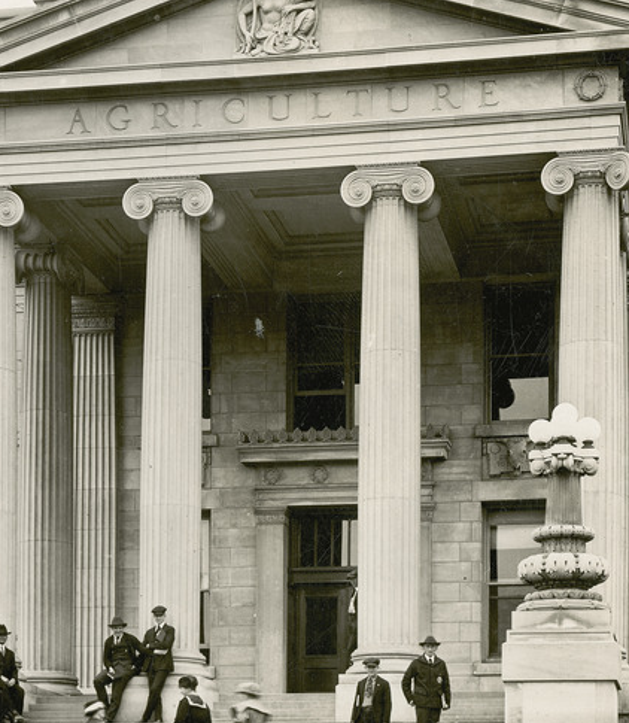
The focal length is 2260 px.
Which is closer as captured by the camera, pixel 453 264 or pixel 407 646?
pixel 407 646

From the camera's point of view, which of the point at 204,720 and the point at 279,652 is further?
the point at 279,652

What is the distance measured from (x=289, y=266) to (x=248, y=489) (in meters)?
4.03

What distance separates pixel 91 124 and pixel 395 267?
211 inches

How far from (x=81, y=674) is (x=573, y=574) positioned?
13452mm

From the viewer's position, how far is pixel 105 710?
94.1 ft

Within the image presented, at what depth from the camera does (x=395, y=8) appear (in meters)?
34.3

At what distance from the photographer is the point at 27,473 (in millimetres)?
37522

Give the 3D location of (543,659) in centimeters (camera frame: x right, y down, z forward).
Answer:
(273, 356, 2725)

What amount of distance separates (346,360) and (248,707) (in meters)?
13.1

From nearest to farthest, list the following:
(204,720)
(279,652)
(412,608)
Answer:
1. (204,720)
2. (412,608)
3. (279,652)

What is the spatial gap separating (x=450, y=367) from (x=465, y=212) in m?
3.04

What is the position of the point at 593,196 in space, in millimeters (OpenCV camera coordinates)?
(4117, -2439, 33332)

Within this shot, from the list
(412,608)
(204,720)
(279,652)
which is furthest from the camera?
(279,652)

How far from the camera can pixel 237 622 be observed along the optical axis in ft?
129

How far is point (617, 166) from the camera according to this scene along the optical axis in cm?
3317

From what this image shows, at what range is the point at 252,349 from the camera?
40.1 meters

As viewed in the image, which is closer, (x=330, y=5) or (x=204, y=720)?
(x=204, y=720)

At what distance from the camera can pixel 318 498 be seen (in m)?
39.3

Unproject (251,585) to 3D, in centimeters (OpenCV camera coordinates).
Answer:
(-111, 390, 3950)

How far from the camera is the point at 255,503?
39.6m

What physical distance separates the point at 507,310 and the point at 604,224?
6.52 meters

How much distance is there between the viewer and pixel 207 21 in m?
34.9
